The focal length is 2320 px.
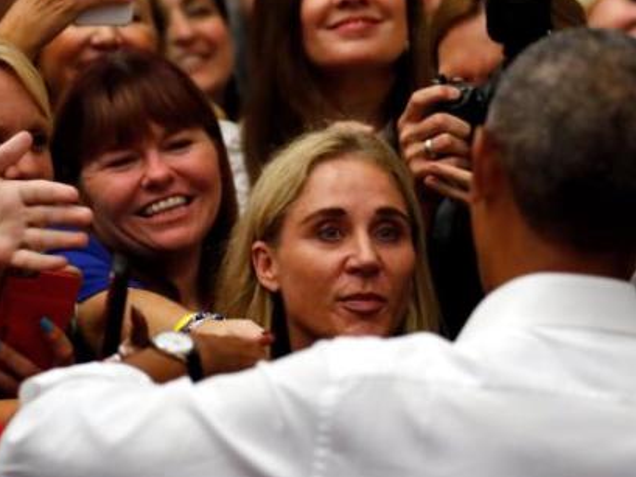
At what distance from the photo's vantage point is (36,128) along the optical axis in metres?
3.66

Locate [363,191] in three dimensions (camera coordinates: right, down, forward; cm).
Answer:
(7, -7, 365)

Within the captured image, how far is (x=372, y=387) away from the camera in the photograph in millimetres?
2290

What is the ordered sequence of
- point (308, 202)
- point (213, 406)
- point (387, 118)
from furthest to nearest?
point (387, 118)
point (308, 202)
point (213, 406)

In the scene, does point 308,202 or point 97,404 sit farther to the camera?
point 308,202

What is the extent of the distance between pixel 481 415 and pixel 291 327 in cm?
134

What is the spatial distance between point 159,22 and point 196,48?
27 cm

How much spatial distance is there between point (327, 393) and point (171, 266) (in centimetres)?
166

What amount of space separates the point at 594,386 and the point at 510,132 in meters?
0.27

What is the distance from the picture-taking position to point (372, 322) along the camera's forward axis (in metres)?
3.57

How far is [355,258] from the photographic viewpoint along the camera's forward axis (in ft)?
11.7

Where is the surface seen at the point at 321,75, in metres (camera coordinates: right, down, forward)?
(0.01, -0.32, 4.48)

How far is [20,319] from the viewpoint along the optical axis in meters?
3.11

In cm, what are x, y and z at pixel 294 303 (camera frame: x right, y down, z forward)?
(-4, 10, 360)

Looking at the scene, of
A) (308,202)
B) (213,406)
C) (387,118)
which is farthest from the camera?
(387,118)

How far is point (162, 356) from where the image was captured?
2.53 meters

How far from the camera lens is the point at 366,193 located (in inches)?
144

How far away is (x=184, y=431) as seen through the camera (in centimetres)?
228

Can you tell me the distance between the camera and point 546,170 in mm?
2312

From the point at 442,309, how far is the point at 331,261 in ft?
1.00

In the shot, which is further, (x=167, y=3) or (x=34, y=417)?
(x=167, y=3)

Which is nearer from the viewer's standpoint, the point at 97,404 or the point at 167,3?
the point at 97,404

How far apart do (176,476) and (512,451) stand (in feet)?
1.09
